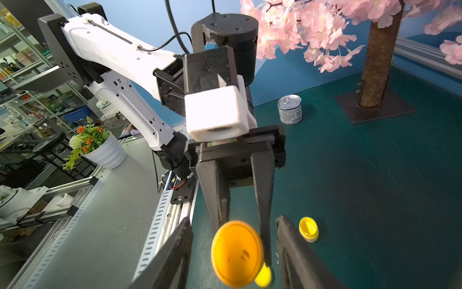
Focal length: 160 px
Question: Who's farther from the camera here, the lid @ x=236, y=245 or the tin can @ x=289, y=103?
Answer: Looks like the tin can.

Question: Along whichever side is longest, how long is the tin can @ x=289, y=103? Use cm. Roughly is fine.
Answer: My estimate is 10cm.

